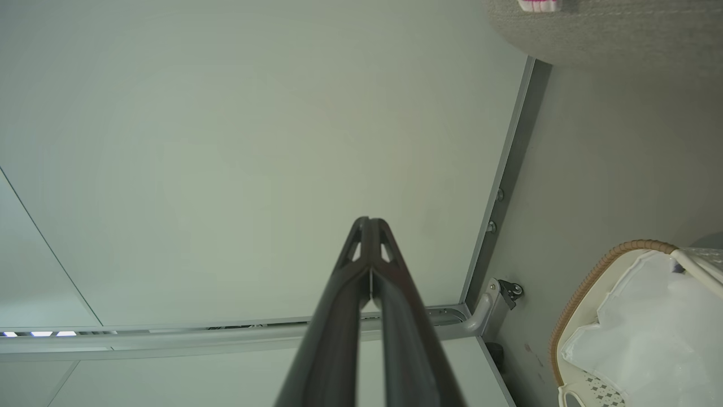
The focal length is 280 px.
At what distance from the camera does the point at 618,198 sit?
46.8 centimetres

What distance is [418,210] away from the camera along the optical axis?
740 millimetres

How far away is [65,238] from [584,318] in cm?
109.6

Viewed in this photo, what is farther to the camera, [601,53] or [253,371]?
[253,371]

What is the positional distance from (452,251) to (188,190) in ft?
2.363

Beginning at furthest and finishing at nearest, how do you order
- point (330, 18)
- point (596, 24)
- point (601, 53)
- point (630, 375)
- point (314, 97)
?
point (314, 97) > point (330, 18) > point (630, 375) > point (601, 53) > point (596, 24)

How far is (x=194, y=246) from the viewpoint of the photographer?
712 mm

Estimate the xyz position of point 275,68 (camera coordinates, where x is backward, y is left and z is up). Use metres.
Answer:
(-0.547, 0.171, 0.267)

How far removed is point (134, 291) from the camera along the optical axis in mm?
760

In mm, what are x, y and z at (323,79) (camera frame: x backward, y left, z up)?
(-565, 77, 253)

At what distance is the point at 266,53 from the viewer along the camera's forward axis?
532 millimetres

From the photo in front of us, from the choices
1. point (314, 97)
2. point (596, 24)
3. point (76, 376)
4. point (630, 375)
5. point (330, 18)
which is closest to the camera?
point (596, 24)

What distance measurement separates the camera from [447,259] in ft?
2.744

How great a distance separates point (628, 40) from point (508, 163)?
2.165ft

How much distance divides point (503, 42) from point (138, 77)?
729 mm

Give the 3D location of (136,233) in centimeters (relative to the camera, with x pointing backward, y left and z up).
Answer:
(-67.2, 56.0, -7.8)

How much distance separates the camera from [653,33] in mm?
143

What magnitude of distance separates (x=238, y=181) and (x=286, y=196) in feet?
0.376

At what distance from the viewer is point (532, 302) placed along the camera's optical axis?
2.266 feet

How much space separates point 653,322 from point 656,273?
8.9 cm

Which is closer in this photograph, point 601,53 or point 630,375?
point 601,53

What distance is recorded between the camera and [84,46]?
47.7 centimetres

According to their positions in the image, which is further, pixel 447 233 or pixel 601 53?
pixel 447 233
